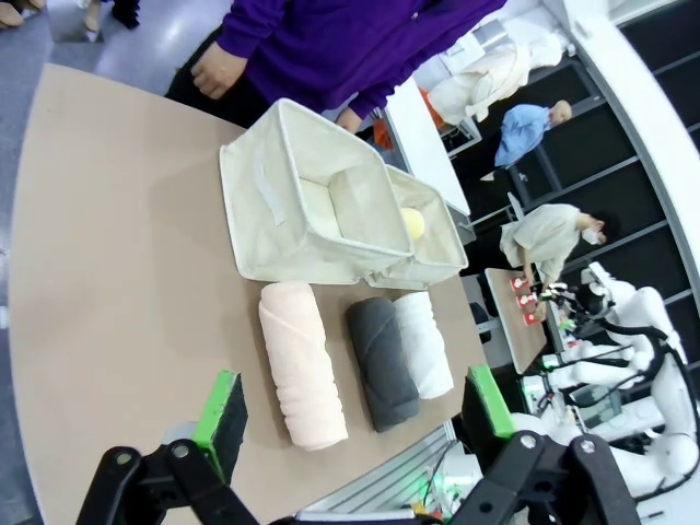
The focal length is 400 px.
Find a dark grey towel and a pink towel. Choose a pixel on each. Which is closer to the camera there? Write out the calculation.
Dark grey towel: at (389, 388), depth ≈ 60.3 cm
Pink towel: at (290, 317), depth ≈ 48.8 cm
Compare the depths: 48.8 < 60.3
Closer to the camera: pink towel
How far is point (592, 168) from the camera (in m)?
4.060
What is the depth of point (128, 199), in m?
0.420
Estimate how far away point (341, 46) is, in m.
0.626
